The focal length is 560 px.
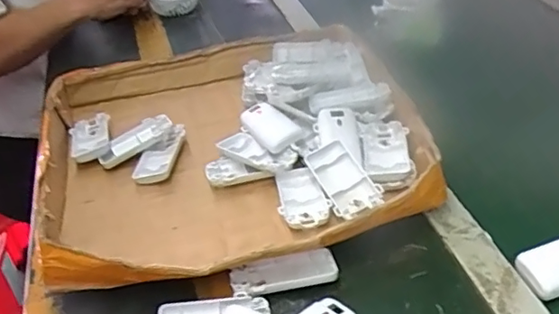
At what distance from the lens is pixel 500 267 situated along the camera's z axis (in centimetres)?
50.2

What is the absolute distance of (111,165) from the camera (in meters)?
0.648

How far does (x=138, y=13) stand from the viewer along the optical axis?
93.7 cm

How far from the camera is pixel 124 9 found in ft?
2.956

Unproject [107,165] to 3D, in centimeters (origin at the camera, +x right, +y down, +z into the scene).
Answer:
(-20.0, 1.0, 64.7)

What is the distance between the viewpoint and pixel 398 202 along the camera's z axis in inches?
19.99

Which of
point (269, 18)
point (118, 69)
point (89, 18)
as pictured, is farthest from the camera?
point (269, 18)

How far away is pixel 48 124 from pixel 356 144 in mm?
363

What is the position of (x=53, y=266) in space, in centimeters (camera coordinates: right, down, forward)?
(-19.4, 9.4, 47.8)

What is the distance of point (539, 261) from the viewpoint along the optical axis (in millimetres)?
491

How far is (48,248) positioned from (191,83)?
1.151 ft

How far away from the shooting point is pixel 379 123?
0.627m

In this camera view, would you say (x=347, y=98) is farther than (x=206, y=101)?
No

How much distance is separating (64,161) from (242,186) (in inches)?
8.58

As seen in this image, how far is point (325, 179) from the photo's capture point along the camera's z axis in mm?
574

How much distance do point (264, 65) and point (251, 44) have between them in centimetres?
4.1

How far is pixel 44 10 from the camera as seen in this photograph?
827 millimetres

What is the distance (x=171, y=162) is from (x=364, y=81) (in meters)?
0.251

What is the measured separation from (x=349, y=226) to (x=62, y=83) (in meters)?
0.419

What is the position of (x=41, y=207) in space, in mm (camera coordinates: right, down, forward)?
(-221, 46, 516)

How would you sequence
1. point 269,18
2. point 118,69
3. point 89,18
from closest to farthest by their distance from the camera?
point 118,69 → point 89,18 → point 269,18

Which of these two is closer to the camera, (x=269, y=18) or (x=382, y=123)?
(x=382, y=123)

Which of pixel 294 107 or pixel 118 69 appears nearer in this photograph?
pixel 294 107
